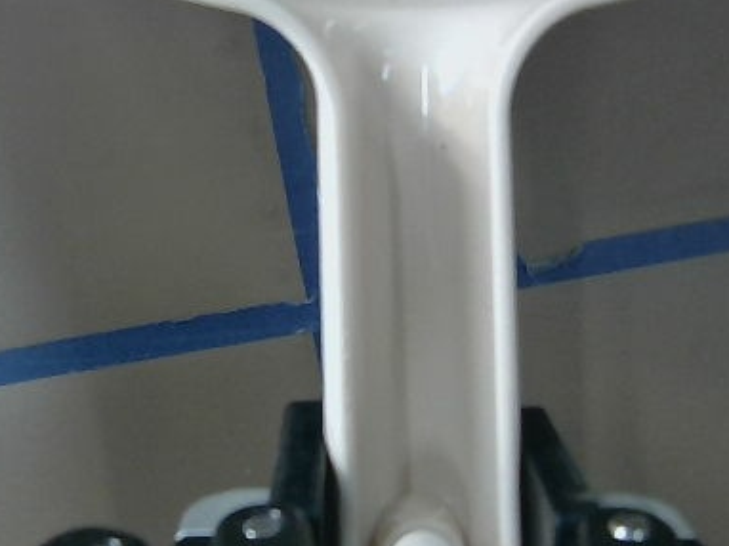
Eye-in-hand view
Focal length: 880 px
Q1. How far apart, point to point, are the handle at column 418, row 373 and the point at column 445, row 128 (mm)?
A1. 41 millimetres

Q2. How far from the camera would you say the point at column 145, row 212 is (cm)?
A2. 22.3 centimetres

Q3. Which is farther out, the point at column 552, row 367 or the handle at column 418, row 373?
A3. the point at column 552, row 367

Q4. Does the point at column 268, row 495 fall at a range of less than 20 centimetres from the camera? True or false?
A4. true

